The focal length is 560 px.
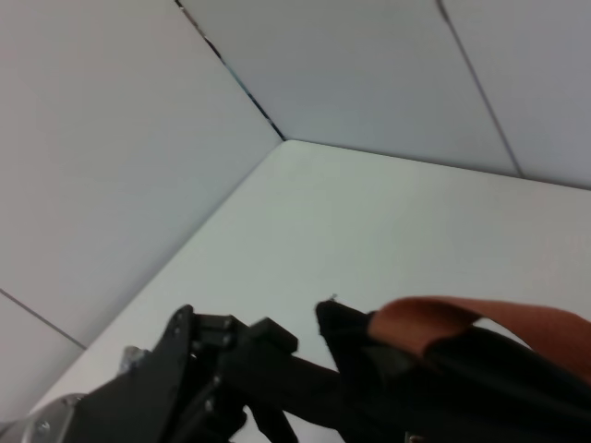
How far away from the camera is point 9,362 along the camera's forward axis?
70.7cm

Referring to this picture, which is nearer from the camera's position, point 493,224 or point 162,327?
point 493,224

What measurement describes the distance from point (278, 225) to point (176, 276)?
15.9cm

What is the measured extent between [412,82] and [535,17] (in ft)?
0.500

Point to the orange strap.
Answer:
[471,323]

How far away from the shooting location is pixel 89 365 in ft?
2.297

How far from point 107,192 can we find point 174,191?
0.089m

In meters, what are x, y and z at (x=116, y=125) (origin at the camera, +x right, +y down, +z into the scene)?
(-0.232, -0.122, 0.706)

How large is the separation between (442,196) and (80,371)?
489 millimetres

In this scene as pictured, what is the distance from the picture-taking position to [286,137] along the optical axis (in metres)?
0.824

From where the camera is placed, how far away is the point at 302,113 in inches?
28.35

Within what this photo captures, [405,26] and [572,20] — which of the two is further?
[405,26]

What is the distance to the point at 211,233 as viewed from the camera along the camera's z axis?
0.759m

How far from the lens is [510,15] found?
37.4cm

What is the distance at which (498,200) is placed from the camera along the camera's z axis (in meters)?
0.500

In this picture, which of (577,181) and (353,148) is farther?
(353,148)

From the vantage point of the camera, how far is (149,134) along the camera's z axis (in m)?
0.730

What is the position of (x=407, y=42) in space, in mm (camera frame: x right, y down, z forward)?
(88, -150, 467)
